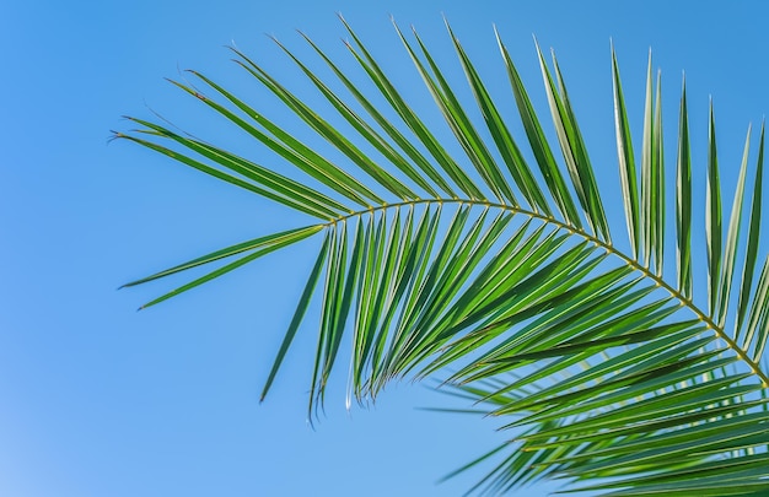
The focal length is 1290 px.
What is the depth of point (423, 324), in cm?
214.7
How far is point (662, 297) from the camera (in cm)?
213.4
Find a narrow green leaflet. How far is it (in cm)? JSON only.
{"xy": [683, 199], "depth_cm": 211.6}
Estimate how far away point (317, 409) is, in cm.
213.8
